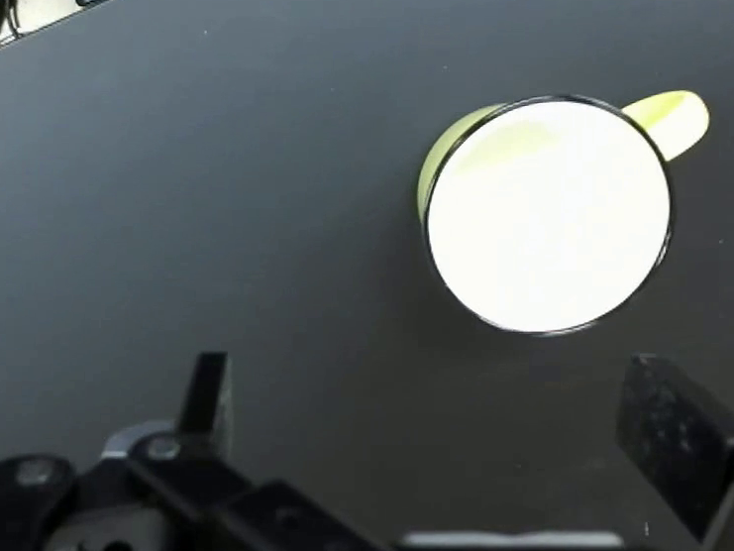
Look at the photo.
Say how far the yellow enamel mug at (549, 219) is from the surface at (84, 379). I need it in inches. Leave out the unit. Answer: 10.4
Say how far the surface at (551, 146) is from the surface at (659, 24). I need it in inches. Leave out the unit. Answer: 4.8
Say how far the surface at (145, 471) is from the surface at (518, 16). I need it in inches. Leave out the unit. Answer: 12.4
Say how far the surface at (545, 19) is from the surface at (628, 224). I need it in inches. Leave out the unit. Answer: 4.8
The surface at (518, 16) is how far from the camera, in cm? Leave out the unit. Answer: 36.0
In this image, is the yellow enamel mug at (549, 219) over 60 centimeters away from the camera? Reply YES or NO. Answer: NO
